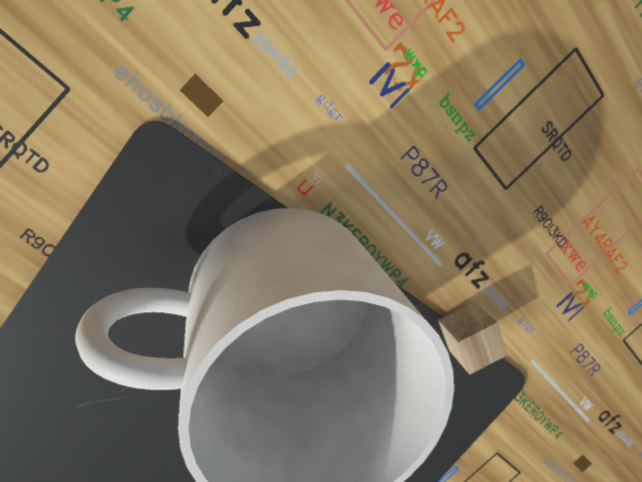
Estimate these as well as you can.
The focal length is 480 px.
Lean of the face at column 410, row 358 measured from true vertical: 0 degrees
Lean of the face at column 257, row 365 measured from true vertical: 90 degrees
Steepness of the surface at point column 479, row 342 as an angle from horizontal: 0 degrees
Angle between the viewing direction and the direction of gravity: 24 degrees
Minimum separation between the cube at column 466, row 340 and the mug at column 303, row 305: 0.041 m
